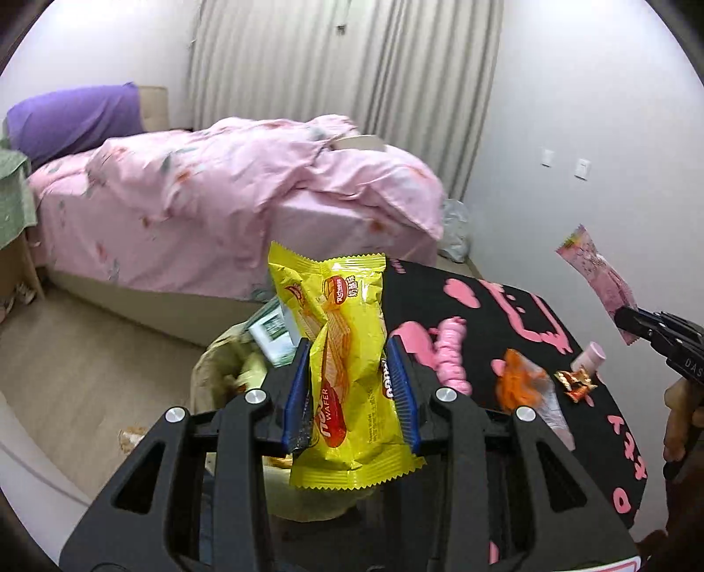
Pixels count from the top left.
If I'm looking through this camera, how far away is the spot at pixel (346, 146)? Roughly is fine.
66 cm
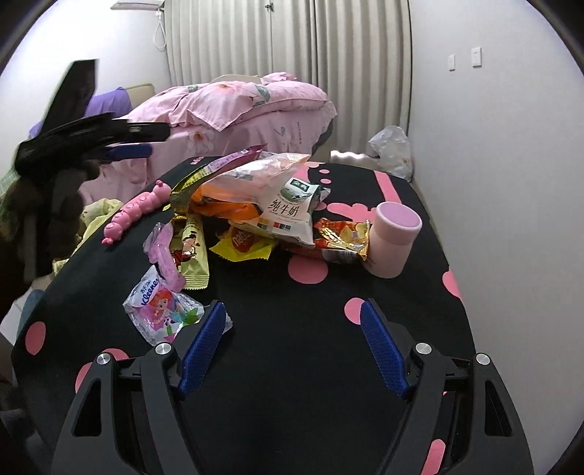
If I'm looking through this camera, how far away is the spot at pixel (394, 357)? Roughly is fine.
7 cm
